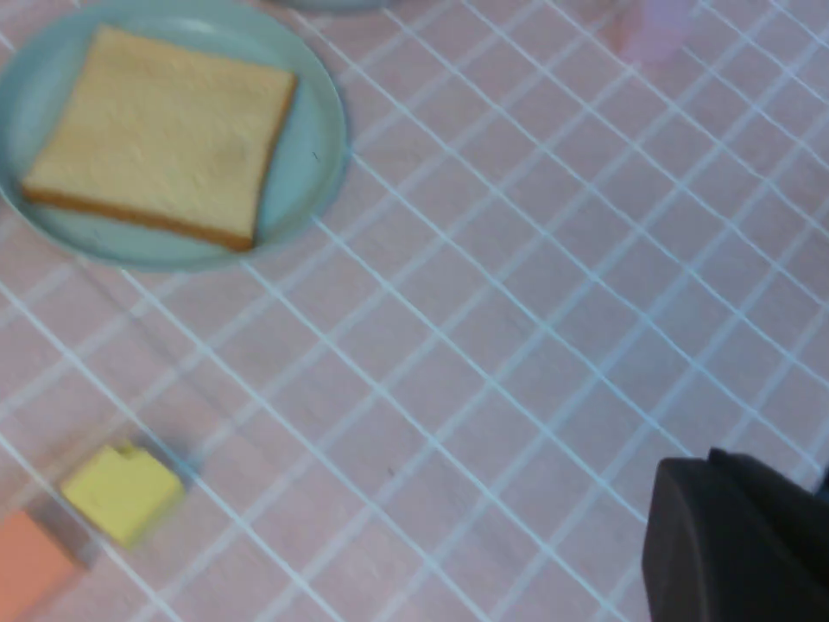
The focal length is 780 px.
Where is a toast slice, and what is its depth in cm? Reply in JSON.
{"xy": [154, 158], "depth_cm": 42.3}
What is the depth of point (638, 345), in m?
0.49
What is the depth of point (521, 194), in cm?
52.8
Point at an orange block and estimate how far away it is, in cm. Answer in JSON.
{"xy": [15, 568], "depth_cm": 32.3}
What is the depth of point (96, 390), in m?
0.40
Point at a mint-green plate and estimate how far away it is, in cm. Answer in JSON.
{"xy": [215, 27], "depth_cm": 51.3}
